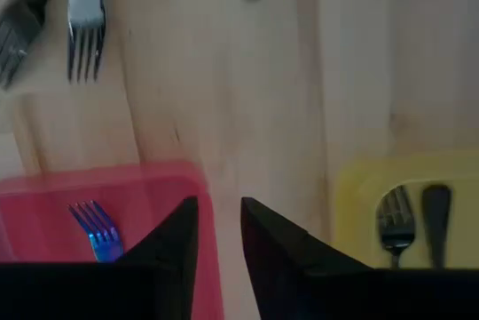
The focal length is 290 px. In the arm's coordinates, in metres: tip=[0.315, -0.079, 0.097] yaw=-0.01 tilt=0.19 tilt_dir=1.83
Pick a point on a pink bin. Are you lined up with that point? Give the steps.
Pink bin: at (47, 213)
Spot straight below the gripper: (221, 164)
Gap right in the picture ≈ -0.140 m
Gap up in the picture ≈ -0.040 m
Picture right, in the arm's axes = (cos(yaw), sin(yaw)) = (cos(-0.01), sin(-0.01)) = (1.000, -0.010)
Picture up, in the arm's axes = (-sin(yaw), cos(yaw)) = (0.010, 1.000)
Move = gap right × picture right + gap up × picture up = -0.140 × (1.000, -0.010) + (-0.040) × (0.010, 1.000) = (-0.140, -0.039) m
Goal = tip + move = (0.315, -0.079) + (-0.140, -0.039) = (0.175, -0.118) m
Length of the move = √((-0.140)² + (-0.039)²) = 0.145 m
Lined up (within 0.02 m)? 0.145 ≥ 0.02, so no
